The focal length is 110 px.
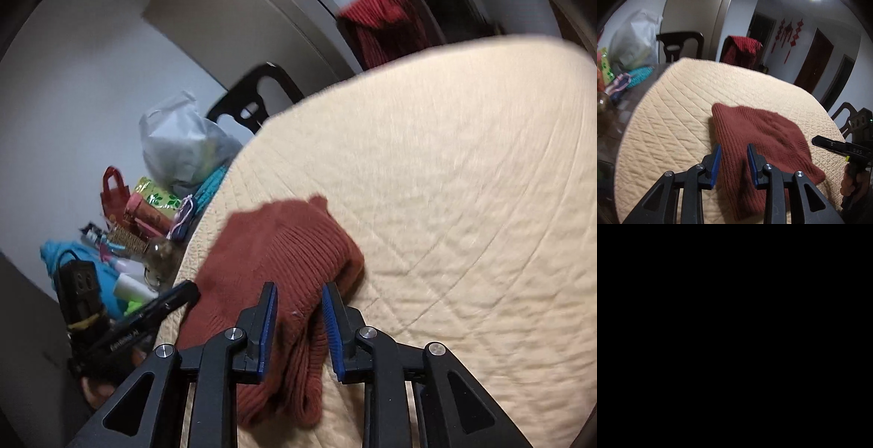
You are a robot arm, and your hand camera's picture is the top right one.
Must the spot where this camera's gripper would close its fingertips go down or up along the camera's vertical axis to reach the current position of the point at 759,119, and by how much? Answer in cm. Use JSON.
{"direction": "up", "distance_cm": 3.2}

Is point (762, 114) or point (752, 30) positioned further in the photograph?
point (752, 30)

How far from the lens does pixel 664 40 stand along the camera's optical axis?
0.418 metres

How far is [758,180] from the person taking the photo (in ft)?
0.221

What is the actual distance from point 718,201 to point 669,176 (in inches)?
3.70

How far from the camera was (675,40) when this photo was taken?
45.4 centimetres

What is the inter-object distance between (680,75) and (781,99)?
0.400 meters

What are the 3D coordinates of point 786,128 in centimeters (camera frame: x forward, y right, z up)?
(20.0, 11.1, -2.1)

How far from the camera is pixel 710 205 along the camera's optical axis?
0.108 meters

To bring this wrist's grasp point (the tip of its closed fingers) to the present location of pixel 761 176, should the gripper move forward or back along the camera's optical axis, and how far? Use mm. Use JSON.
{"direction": "back", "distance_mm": 60}

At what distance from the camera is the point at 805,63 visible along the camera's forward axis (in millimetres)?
1786

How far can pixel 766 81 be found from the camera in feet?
1.590

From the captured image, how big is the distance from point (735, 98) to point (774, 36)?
3.558 meters

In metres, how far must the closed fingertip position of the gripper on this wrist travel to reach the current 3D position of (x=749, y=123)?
0.070

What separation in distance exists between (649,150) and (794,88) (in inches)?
28.16

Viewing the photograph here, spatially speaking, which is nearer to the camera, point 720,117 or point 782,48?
point 720,117

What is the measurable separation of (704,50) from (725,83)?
734 mm

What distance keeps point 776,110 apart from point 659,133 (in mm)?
322

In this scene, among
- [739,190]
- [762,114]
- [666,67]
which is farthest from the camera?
[666,67]

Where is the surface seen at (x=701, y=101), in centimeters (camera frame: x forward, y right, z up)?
(25.8, -8.1, 4.3)

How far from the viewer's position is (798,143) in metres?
0.174

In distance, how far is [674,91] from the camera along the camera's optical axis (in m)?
0.261

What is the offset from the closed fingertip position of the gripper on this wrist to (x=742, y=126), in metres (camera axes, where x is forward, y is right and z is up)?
(0.042, 0.015, 0.022)

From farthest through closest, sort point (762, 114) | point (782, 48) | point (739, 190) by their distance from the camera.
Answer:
point (782, 48), point (762, 114), point (739, 190)

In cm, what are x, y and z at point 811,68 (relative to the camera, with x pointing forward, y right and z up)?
(198.0, 205.2, 130.5)

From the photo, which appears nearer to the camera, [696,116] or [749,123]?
[749,123]

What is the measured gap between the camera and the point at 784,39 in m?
2.075
